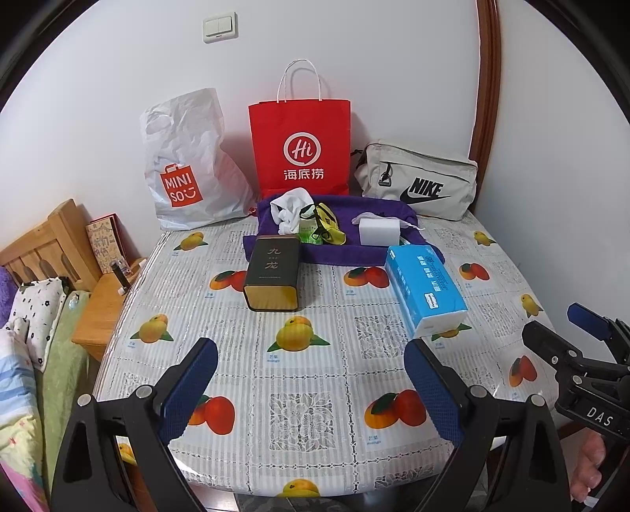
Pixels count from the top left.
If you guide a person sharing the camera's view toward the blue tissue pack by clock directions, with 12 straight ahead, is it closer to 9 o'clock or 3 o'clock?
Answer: 3 o'clock.
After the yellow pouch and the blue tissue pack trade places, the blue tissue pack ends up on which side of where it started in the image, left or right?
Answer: Left.
